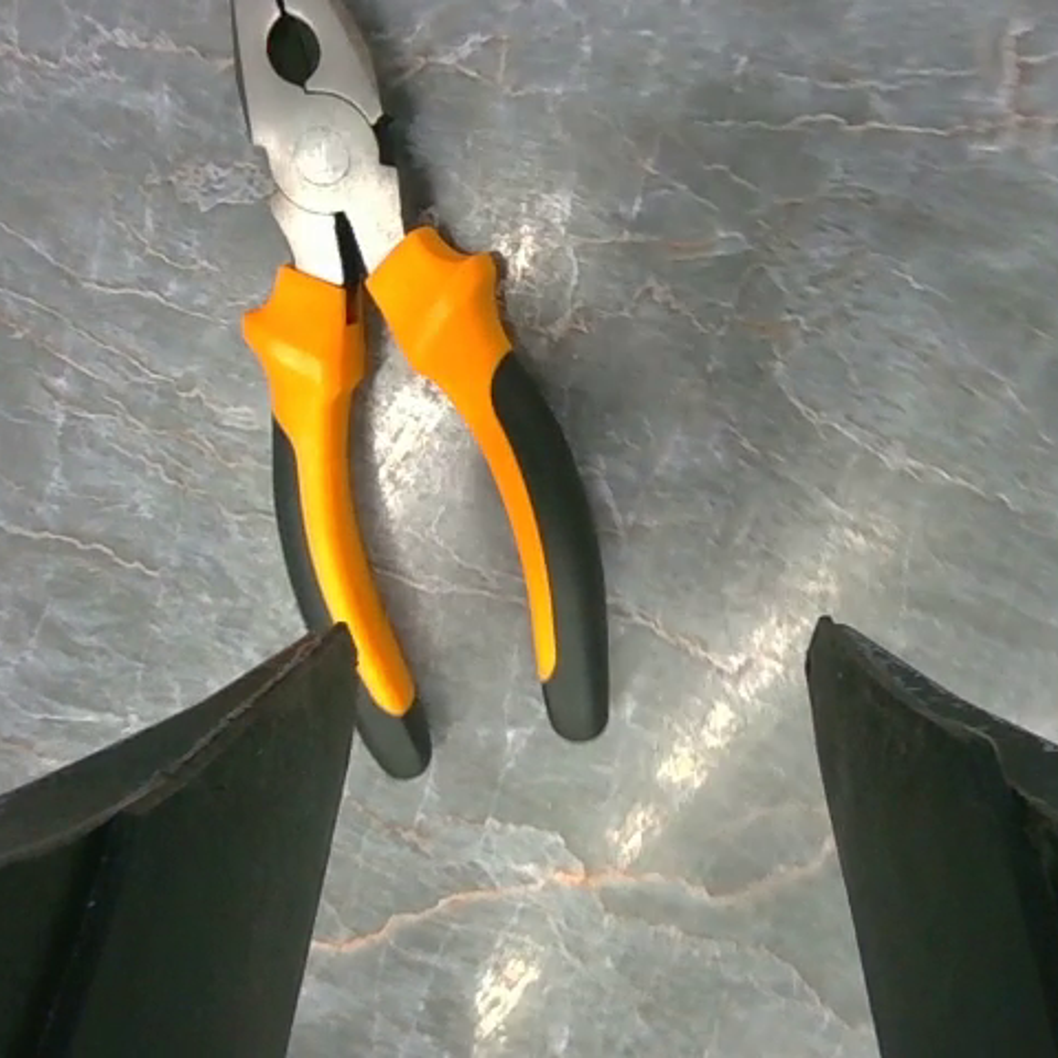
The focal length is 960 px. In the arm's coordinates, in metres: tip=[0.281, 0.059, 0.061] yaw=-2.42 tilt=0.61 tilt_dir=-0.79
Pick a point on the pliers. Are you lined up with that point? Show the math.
Pliers: pixel (303, 65)
Going straight down, the gripper lands at: (592, 574)
Error right in the image ~ -0.049 m
Error up in the image ~ 0.093 m
Image right, in the arm's axes = (cos(yaw), sin(yaw)) = (cos(-2.42), sin(-2.42)) = (-0.751, -0.661)
Image up, in the arm's axes = (-sin(yaw), cos(yaw)) = (0.661, -0.751)
Move = error right * image right + error up * image up = -0.049 * (-0.751, -0.661) + 0.093 * (0.661, -0.751) = (0.098, -0.037) m
New position = tip + move = (0.281, 0.059) + (0.098, -0.037) = (0.379, 0.022) m
Distance to move = sqrt(0.098**2 + (-0.037)**2) = 0.105 m
Lined up (within 0.02 m)? 0.105 >= 0.02, so no
